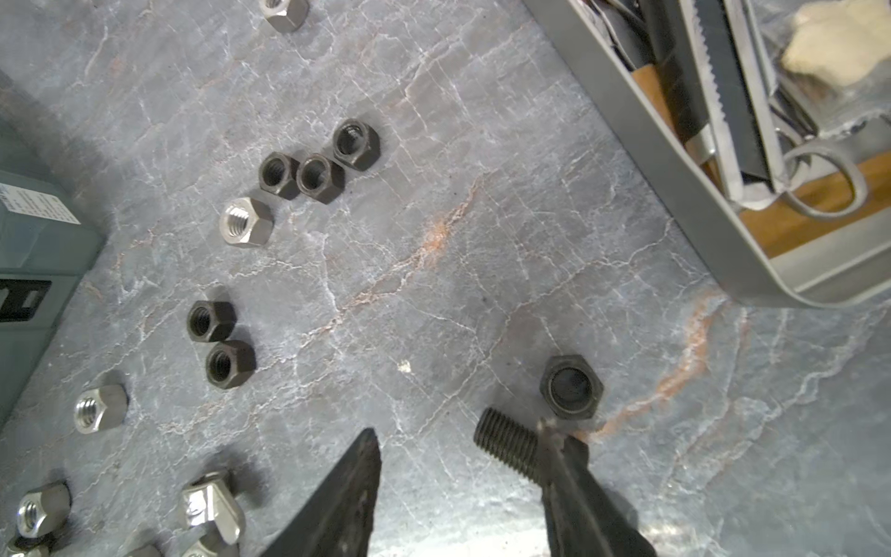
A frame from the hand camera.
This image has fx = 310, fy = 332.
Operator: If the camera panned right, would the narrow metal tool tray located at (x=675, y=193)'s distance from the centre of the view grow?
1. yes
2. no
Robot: 2.
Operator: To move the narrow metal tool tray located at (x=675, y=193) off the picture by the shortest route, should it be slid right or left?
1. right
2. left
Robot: 1.
